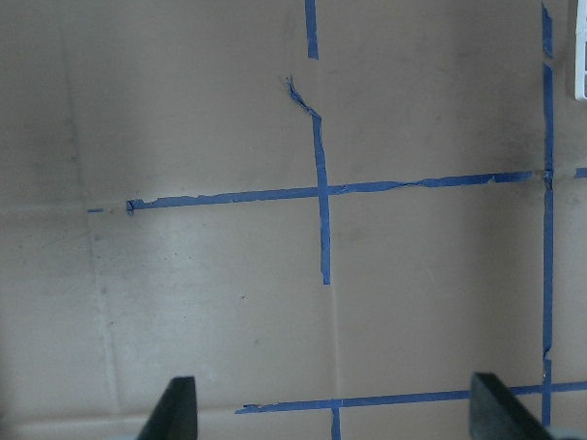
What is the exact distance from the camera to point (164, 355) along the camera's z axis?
495 millimetres

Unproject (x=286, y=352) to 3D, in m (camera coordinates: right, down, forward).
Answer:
(-0.008, 0.147, 0.493)

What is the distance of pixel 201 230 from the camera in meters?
0.477

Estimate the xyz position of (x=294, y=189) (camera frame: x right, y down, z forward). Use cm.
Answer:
(0.2, -3.2, 47.0)

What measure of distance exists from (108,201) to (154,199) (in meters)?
0.049

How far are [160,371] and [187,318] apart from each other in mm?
69

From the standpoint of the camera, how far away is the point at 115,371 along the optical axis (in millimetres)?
498

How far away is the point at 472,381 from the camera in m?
0.142

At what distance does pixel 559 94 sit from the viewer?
1.488 ft

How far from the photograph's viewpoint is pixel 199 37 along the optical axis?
0.452 metres

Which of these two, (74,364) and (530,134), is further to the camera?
(74,364)

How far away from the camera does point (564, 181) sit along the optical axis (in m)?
0.465

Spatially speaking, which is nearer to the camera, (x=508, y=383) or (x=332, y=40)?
(x=332, y=40)

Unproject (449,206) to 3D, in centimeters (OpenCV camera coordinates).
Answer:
(16.5, -1.4, 47.0)

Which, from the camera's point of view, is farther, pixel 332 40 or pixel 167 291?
pixel 167 291

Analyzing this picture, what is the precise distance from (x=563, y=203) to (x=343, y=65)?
27.4cm

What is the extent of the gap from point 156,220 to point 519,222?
38.6cm

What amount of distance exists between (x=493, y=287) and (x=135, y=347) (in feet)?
1.303

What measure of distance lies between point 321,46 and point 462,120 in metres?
0.163

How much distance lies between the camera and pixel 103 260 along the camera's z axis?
1.582 feet

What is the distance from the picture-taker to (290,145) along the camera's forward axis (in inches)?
18.28
